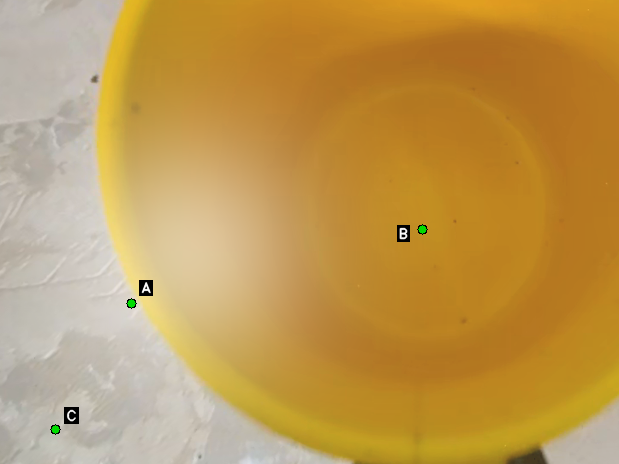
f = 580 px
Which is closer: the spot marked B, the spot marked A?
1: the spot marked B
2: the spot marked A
1

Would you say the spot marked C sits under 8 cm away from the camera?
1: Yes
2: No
2

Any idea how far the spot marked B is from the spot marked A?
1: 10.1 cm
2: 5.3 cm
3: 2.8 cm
1

